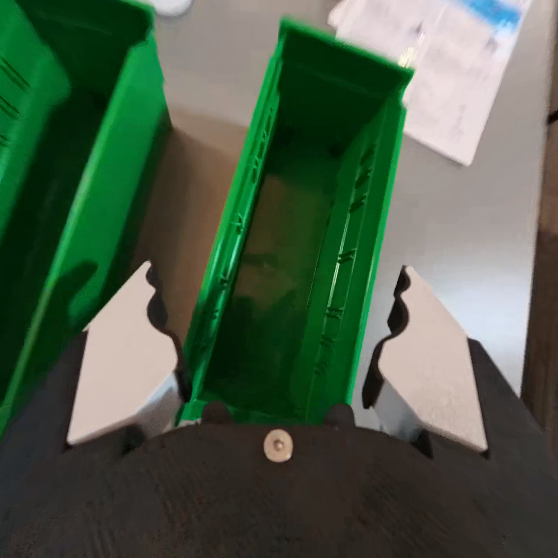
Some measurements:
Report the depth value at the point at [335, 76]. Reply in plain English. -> The camera is 19.6 cm from the point at [335, 76].
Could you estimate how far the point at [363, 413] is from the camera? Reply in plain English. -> It's 25.5 cm away.
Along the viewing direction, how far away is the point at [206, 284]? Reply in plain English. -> About 14.5 cm from the camera.
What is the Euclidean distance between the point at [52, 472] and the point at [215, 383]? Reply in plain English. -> ~19.4 cm
